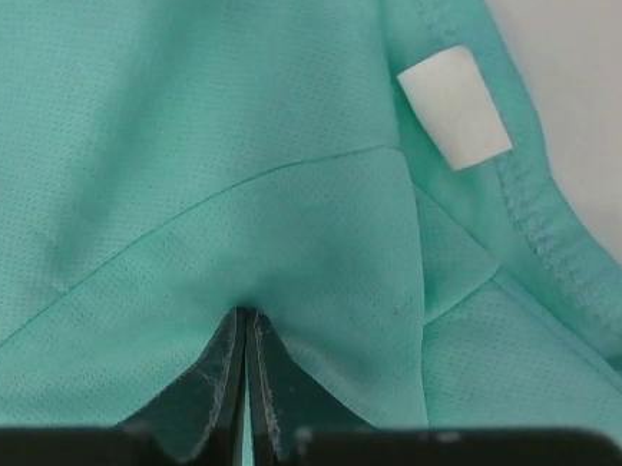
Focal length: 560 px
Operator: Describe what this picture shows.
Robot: A dark gripper is positioned over a piece of teal-green cloth with seams and a small white tag, lying on a pale surface.
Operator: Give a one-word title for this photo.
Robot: Fabric
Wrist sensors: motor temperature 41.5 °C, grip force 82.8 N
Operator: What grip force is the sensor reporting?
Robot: The reported grip force is 82.8 N.
Operator: Find out if the spot at pixel 48,380 is farther than 30 centimeters from the camera
Answer in JSON.
Robot: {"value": false}
Operator: Estimate the real-world distance between the point near 582,251 and the white label near 452,108. (in centimetres) Answer in JSON.
Robot: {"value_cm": 4.8}
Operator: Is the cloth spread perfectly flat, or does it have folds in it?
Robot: The cloth has folds in it.
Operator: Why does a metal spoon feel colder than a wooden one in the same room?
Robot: Metal conducts heat away from your hand faster than wood does.
